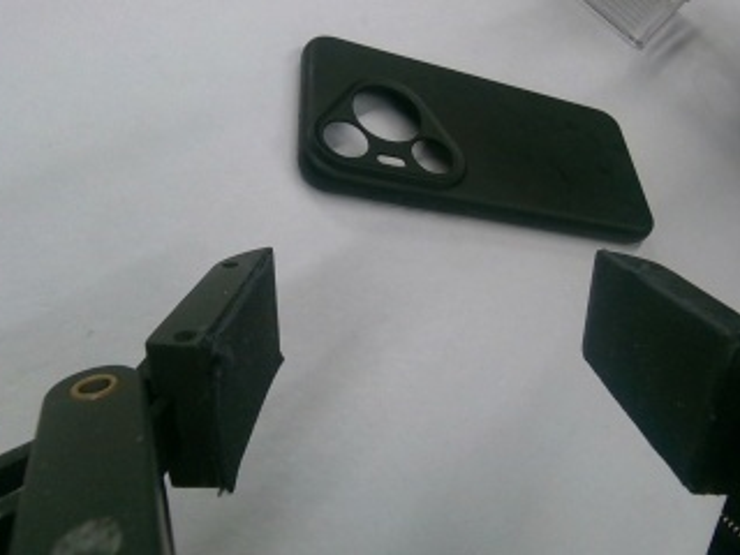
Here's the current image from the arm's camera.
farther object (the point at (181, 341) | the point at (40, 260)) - the point at (40, 260)
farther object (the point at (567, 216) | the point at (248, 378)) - the point at (567, 216)
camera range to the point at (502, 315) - 0.189 m
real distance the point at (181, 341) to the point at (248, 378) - 0.018 m
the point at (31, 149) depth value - 0.160 m
